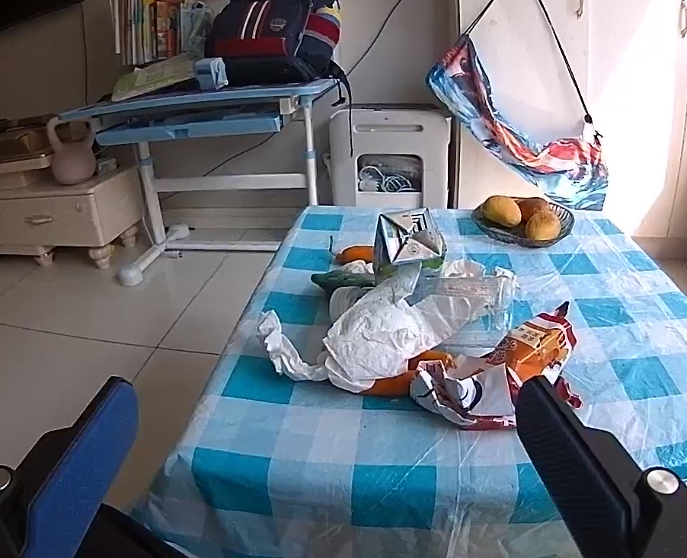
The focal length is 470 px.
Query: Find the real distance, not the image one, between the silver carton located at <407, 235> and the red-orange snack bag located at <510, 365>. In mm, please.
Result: Best guess: 129 mm.
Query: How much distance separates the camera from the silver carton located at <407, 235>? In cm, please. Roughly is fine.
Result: Roughly 37 cm.
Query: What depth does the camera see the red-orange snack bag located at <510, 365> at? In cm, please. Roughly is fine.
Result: Somewhere near 32 cm.
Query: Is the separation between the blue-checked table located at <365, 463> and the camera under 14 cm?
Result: No.
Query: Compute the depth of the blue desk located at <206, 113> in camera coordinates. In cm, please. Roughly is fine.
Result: About 122 cm from the camera.
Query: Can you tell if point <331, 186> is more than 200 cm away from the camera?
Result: No.
